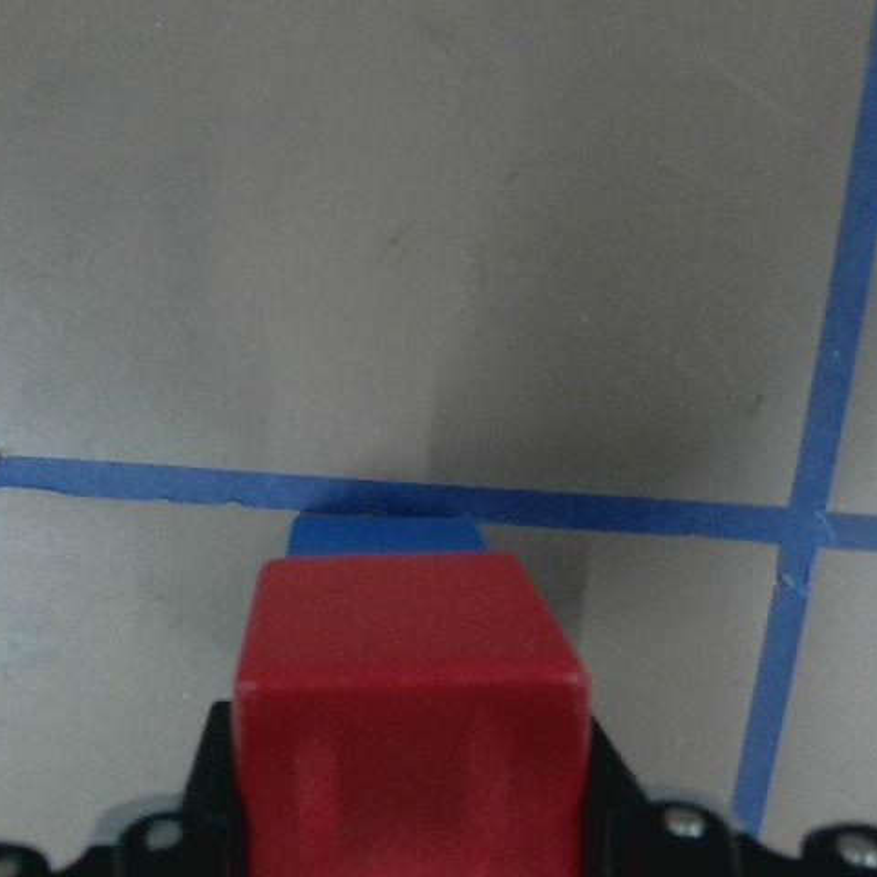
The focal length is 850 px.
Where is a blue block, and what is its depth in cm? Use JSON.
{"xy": [386, 536], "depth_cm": 21.0}
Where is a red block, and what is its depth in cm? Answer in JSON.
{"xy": [412, 695], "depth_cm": 12.2}
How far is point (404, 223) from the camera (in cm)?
20.9
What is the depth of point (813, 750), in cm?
23.8
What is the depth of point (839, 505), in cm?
22.3
